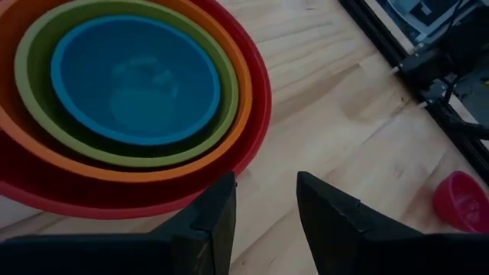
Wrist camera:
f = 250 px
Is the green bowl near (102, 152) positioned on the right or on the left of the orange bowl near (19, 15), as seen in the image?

right

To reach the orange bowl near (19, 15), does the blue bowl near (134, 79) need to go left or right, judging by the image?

left

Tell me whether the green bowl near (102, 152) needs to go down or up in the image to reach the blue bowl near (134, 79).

up

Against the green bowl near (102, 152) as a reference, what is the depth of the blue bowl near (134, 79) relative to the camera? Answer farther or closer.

farther

